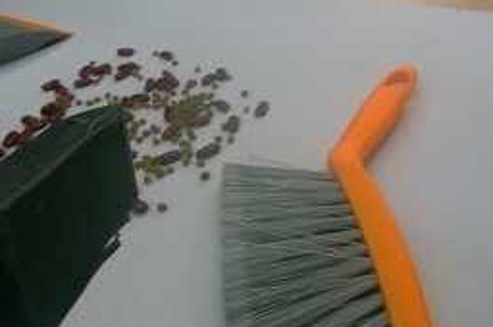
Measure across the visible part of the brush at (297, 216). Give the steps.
Physical span ≈ 8.3 cm
Edges: (222, 222), (388, 210)
Span in pixels = sqrt((388 - 222)^2 + (222 - 210)^2) = 166 px
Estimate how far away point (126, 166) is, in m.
0.081
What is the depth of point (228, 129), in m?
0.278
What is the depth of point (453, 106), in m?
0.281
